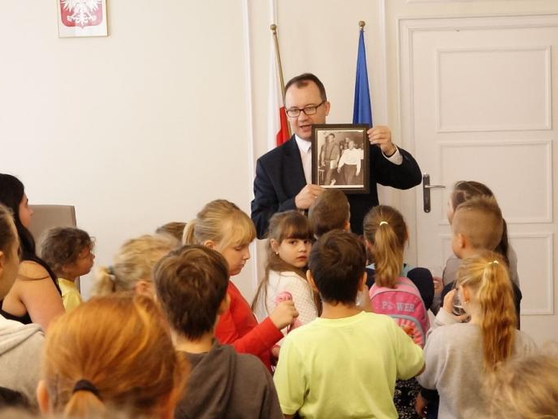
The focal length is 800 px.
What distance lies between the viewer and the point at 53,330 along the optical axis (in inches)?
53.0

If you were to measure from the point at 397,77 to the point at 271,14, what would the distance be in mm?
1079

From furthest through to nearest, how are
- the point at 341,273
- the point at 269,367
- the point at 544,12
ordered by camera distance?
1. the point at 544,12
2. the point at 269,367
3. the point at 341,273

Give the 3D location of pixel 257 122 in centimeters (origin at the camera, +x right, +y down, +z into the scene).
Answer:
(-17, -68, 628)

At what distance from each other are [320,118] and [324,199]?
967mm

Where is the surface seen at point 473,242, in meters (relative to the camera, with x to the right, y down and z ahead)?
(0.80, 0.14, 3.32)

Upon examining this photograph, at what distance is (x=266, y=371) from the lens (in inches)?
85.7

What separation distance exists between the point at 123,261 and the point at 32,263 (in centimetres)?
31

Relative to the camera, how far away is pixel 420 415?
10.4 feet

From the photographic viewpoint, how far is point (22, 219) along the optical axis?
3221 millimetres

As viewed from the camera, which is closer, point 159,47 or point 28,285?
point 28,285

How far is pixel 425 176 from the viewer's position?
20.3 feet

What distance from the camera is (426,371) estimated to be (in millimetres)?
2747

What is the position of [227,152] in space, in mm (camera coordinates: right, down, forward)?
(-404, -445, 6312)

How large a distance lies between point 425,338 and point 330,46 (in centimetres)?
344

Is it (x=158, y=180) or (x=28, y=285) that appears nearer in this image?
(x=28, y=285)

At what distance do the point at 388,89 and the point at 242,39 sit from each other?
1.19 metres

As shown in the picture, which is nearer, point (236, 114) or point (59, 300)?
point (59, 300)

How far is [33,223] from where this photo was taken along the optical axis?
581cm

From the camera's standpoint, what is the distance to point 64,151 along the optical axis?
6365 millimetres

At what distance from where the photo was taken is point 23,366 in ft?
6.73

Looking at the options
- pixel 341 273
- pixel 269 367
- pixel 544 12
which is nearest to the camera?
pixel 341 273

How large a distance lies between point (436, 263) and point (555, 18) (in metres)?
2.08
